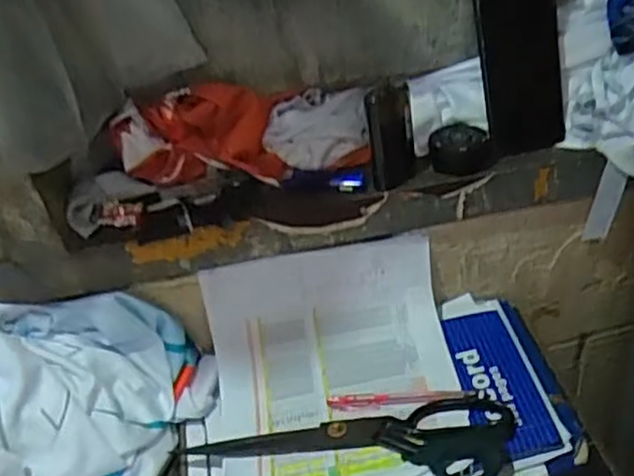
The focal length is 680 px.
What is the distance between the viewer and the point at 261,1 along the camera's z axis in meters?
0.621

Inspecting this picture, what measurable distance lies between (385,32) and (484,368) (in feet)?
1.060

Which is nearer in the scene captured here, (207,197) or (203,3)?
(203,3)

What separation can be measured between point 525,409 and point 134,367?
1.184ft

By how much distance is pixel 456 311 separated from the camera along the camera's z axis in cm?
73.4

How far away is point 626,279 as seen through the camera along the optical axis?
2.483 ft

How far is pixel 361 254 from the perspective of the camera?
26.76 inches

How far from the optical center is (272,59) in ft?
2.151

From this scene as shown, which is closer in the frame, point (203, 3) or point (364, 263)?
point (203, 3)

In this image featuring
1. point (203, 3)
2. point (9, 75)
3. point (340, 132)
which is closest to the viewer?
point (9, 75)

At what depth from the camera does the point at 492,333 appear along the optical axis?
2.192 ft

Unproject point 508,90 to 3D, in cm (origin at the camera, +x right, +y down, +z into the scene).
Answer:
(18.8, -14.2, 66.1)

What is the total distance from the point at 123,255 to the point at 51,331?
0.302ft

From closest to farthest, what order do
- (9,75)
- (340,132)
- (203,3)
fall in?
(9,75), (203,3), (340,132)

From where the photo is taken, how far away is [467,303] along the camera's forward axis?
73.4 centimetres

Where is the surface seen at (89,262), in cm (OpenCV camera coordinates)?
(-18.7, 2.6, 64.7)

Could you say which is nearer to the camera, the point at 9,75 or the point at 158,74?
the point at 9,75

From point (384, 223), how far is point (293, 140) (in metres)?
0.115

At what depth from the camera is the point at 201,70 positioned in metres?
0.647

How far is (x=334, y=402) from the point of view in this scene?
0.627 meters

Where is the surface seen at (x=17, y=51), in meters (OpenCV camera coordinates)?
(-0.198, -0.125, 0.550)

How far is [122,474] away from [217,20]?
391 millimetres

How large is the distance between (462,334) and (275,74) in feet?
0.982
